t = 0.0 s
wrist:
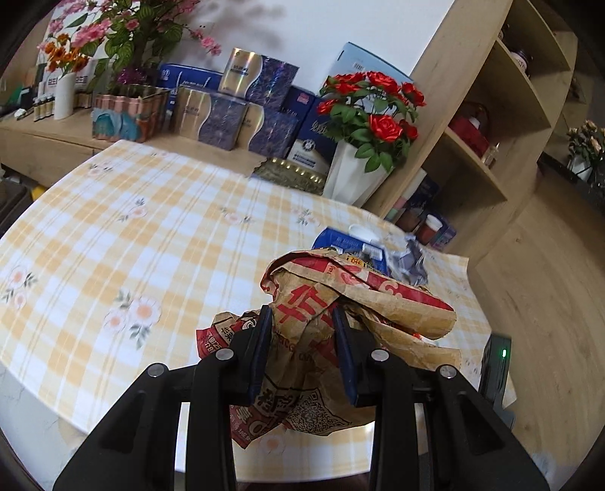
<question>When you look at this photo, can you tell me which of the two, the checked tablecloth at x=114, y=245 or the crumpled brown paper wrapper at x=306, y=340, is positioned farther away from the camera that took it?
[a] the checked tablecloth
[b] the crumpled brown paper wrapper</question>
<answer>[a] the checked tablecloth</answer>
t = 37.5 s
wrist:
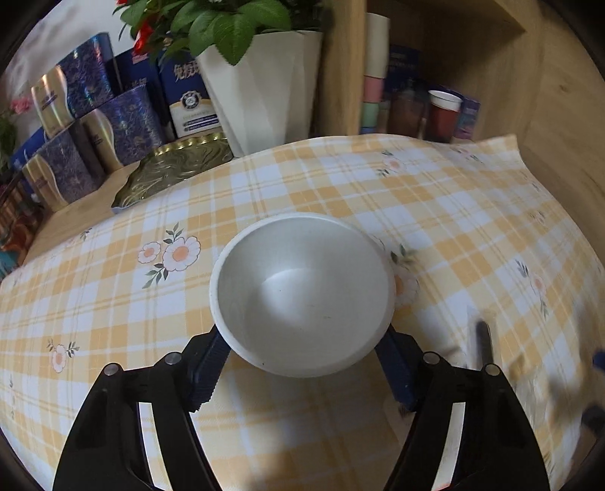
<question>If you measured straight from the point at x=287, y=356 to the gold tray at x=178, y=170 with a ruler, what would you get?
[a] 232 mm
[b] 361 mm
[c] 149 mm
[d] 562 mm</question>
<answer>[b] 361 mm</answer>
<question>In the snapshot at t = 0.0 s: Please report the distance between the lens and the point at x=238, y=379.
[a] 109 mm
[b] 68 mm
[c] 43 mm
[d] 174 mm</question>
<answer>[b] 68 mm</answer>
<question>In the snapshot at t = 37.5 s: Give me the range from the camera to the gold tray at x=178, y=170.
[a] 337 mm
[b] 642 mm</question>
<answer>[a] 337 mm</answer>
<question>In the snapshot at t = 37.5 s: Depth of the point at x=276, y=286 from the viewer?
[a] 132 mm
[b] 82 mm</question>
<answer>[a] 132 mm</answer>
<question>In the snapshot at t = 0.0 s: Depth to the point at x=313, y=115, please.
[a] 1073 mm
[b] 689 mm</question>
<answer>[b] 689 mm</answer>
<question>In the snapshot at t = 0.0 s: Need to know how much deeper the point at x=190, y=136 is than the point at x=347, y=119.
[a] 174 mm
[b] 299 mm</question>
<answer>[a] 174 mm</answer>
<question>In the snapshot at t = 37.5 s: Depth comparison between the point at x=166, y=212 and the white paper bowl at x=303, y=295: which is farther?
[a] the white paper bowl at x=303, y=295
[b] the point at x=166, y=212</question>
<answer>[b] the point at x=166, y=212</answer>
